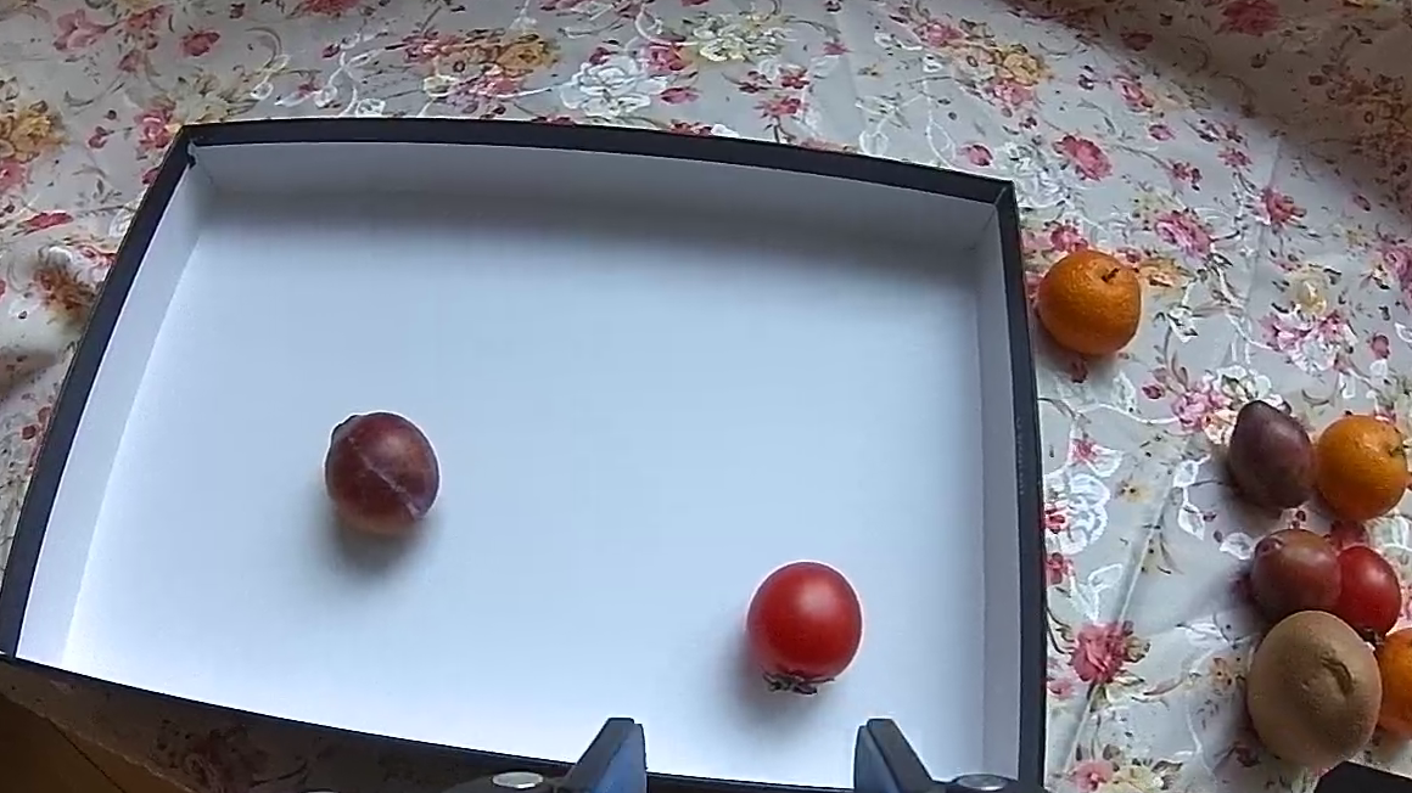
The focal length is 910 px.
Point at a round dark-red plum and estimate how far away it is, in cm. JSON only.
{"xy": [380, 473], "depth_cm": 25.7}
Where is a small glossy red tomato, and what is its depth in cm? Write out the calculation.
Position in the image: (803, 622)
Edges: (803, 562), (803, 692)
Apparent span = 692 - 562 = 130 px
True span ≈ 3.8 cm
Distance from the camera = focal length * true span / apparent span = 910 * 3.8 / 130 = 26.6 cm
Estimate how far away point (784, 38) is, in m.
0.38
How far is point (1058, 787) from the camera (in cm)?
27.5
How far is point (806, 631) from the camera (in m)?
0.26
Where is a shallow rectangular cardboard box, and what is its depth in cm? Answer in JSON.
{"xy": [603, 139], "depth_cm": 29.8}
